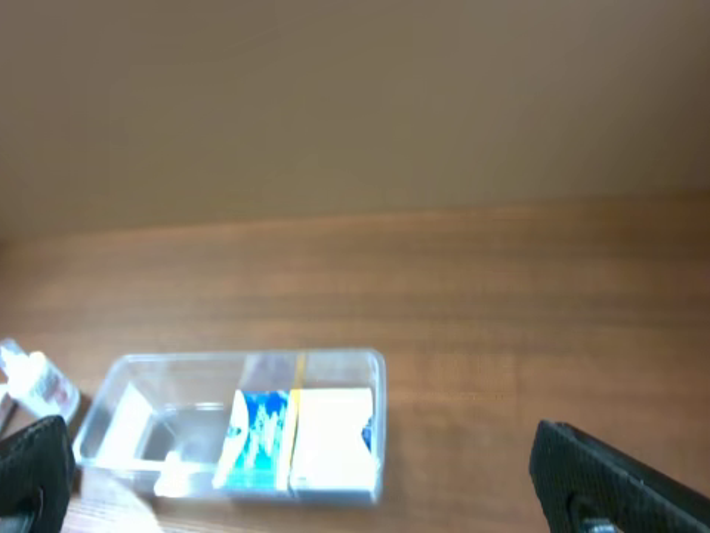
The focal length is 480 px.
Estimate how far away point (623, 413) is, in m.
0.491
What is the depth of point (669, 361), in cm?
52.1
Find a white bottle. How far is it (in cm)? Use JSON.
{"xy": [43, 391], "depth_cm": 59.6}
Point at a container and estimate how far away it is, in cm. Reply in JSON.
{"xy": [156, 427], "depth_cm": 60.0}
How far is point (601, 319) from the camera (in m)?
0.580
